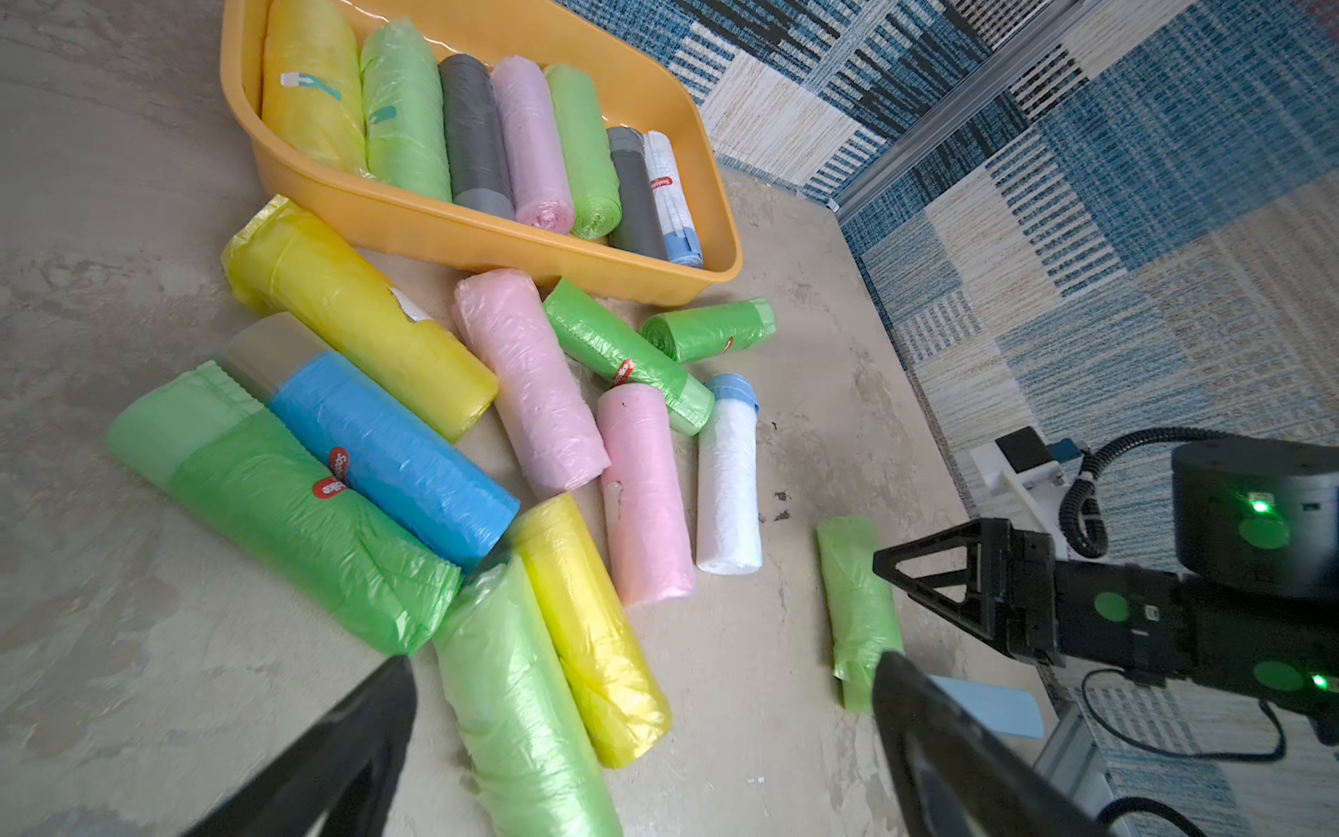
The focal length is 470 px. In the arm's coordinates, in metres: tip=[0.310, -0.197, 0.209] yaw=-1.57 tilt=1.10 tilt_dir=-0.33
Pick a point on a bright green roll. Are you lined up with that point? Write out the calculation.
Bright green roll: pixel (504, 684)
Where the gripper would land if lowered vertically: (459, 689)
Offset right in the picture: about 0.016 m
Offset up in the picture: about 0.001 m
Picture right, in the arm's axes = (cos(yaw), sin(yaw)) = (cos(-1.57), sin(-1.57)) = (0.001, -1.000)
Picture up, in the arm's axes = (-sin(yaw), cos(yaw)) = (1.000, 0.001)
Move = offset right * picture right + offset up * picture up = 0.016 * (0.001, -1.000) + 0.001 * (1.000, 0.001) = (0.001, -0.016) m
Target = tip + move = (0.310, -0.197) + (0.001, -0.016) = (0.311, -0.213) m
Length of the move = sqrt(0.001^2 + (-0.016)^2) = 0.016 m
Lined up (within 0.02 m)? 0.016 < 0.02, so yes
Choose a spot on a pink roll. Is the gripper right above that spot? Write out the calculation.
Pink roll: pixel (639, 480)
Where the gripper would land if lowered vertically: (459, 689)
Offset right in the picture: about 0.086 m
Offset up in the picture: about 0.107 m
Picture right, in the arm's axes = (cos(yaw), sin(yaw)) = (cos(-1.57), sin(-1.57)) = (0.001, -1.000)
Picture up, in the arm's axes = (-sin(yaw), cos(yaw)) = (1.000, 0.001)
Move = offset right * picture right + offset up * picture up = 0.086 * (0.001, -1.000) + 0.107 * (1.000, 0.001) = (0.107, -0.086) m
Target = tip + move = (0.310, -0.197) + (0.107, -0.086) = (0.417, -0.283) m
Length of the move = sqrt(0.107^2 + (-0.086)^2) = 0.137 m
Lined up (within 0.02 m)? 0.137 >= 0.02, so no
